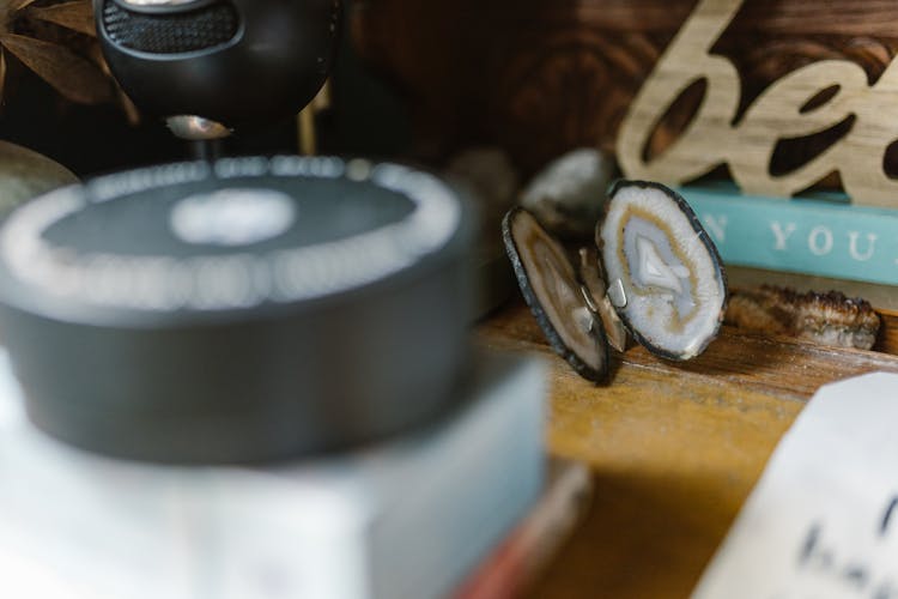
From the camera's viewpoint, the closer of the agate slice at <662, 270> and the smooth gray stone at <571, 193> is the agate slice.
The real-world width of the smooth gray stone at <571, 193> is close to 42 mm.
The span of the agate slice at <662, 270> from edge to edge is 41 mm.
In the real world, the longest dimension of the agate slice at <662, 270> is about 68 mm.
